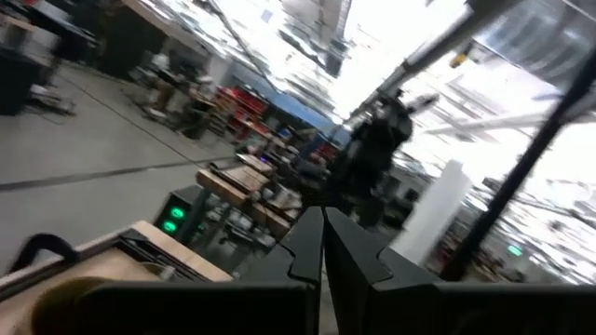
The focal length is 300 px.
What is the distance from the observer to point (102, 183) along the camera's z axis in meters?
2.86

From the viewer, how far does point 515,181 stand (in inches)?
26.19

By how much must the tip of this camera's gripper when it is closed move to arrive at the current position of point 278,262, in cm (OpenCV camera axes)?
(-1.5, 0.1, -4.5)

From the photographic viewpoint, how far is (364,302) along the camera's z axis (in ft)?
0.20

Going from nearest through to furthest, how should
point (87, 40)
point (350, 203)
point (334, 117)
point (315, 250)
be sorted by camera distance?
point (315, 250) < point (350, 203) < point (87, 40) < point (334, 117)

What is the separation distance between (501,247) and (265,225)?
4.49 metres

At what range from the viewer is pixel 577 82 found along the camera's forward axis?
65.4 cm

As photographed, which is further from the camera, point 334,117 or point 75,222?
point 334,117

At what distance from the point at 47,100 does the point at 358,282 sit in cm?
481.8

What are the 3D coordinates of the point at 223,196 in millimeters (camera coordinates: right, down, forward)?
(-457, 162, 1814)

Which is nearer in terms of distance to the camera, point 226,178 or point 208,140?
point 226,178

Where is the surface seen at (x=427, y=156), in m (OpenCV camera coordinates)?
(2.034, -0.209, 4.784)

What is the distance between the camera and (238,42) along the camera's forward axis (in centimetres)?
541.2

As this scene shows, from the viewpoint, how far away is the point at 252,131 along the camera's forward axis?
5633 millimetres

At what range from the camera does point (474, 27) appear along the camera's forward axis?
1.68 m

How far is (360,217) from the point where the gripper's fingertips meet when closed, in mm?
383

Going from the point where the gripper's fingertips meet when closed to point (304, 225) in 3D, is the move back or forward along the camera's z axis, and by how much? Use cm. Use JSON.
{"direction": "back", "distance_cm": 2.4}

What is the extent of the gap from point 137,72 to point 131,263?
5.80 metres

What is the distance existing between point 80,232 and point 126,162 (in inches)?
63.45

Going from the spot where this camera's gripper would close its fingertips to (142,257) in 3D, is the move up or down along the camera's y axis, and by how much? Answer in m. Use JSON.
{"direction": "down", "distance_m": 0.200}

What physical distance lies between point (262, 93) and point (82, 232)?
12.987 ft

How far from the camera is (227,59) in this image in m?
5.48

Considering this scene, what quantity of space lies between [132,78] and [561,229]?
746.5 centimetres

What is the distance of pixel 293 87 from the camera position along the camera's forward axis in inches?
211.67

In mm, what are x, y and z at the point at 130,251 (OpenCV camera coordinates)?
(-423, 205, 749)

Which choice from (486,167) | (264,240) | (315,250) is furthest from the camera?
(486,167)
